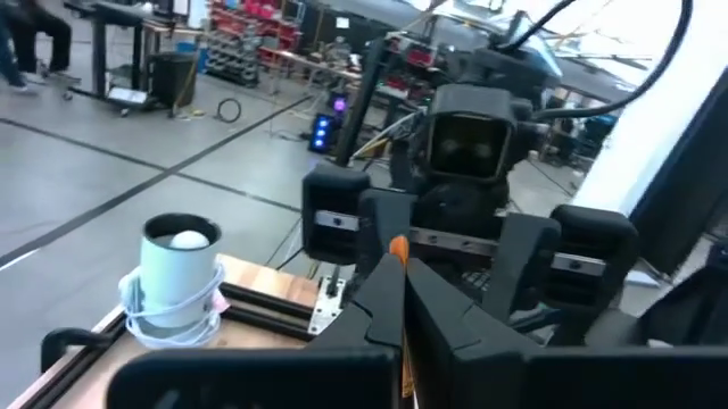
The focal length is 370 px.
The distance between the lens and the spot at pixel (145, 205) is 93.9 inches.
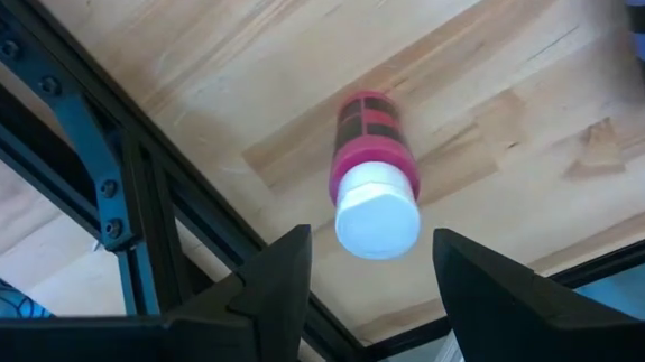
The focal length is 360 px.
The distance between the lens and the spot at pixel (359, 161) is 5.0 inches.
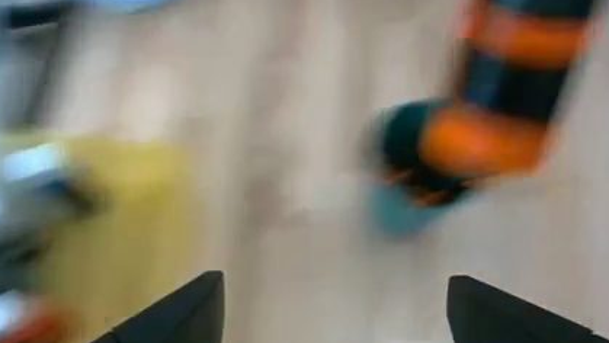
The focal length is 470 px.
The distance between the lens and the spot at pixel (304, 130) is 19.0 inches.
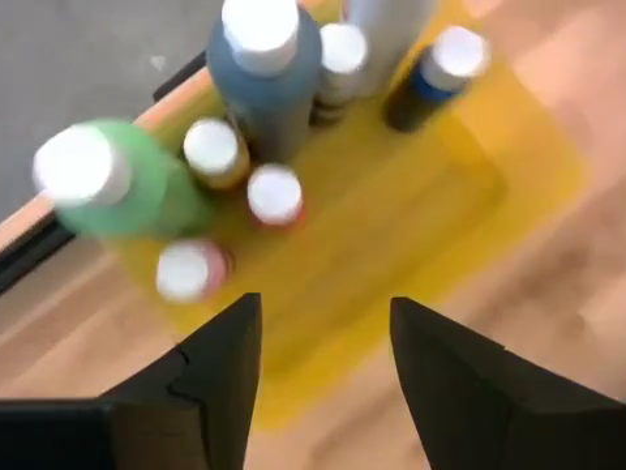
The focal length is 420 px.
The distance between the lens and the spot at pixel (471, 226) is 12.6 inches.
